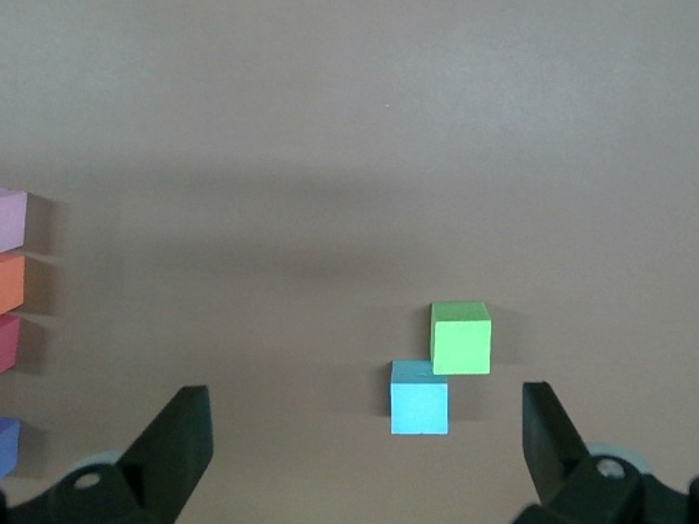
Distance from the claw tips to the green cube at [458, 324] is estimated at 40.2 cm.
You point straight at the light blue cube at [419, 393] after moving 3.2 cm right and 19.5 cm down.
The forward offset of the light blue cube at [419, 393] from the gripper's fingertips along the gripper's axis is 38.1 cm.
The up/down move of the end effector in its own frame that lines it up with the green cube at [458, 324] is 11.7 cm down.
